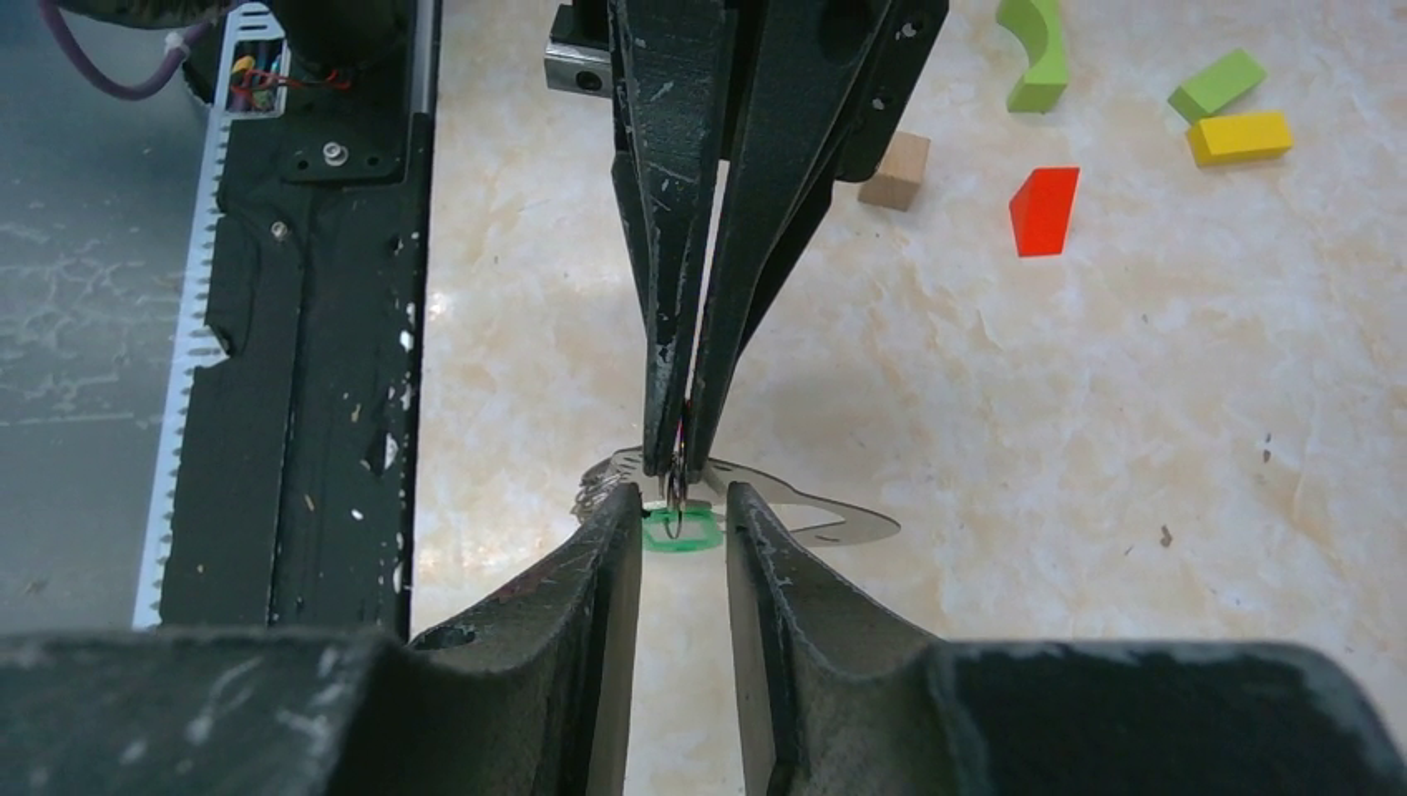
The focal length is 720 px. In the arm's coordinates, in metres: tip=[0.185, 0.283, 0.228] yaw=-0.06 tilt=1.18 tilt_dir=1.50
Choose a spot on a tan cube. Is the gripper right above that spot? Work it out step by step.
Tan cube: pixel (891, 189)
Where the gripper would land: (680, 577)
Gap right in the picture: about 0.114 m
Gap up in the picture: about 0.207 m
Picture right, in the arm's axes = (cos(yaw), sin(yaw)) = (cos(-0.06), sin(-0.06)) = (0.998, -0.060)
Picture up, in the arm's axes = (-sin(yaw), cos(yaw)) = (0.060, 0.998)
Move = gap right * picture right + gap up * picture up = 0.114 * (0.998, -0.060) + 0.207 * (0.060, 0.998) = (0.126, 0.200) m
New position = tip + move = (0.185, 0.283) + (0.126, 0.200) = (0.311, 0.483) m
Length of the move = sqrt(0.126^2 + 0.200^2) = 0.236 m
Lined up (within 0.02 m)? 0.236 >= 0.02, so no
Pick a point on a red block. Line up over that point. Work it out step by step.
Red block: pixel (1042, 203)
Where the gripper would land: (680, 577)
Gap right in the picture: about 0.195 m
Gap up in the picture: about 0.197 m
Picture right, in the arm's axes = (cos(yaw), sin(yaw)) = (cos(-0.06), sin(-0.06)) = (0.998, -0.060)
Picture up, in the arm's axes = (-sin(yaw), cos(yaw)) = (0.060, 0.998)
Move = gap right * picture right + gap up * picture up = 0.195 * (0.998, -0.060) + 0.197 * (0.060, 0.998) = (0.206, 0.185) m
New position = tip + move = (0.185, 0.283) + (0.206, 0.185) = (0.391, 0.468) m
Length of the move = sqrt(0.206^2 + 0.185^2) = 0.277 m
Lined up before moving (within 0.02 m)? 0.277 >= 0.02, so no
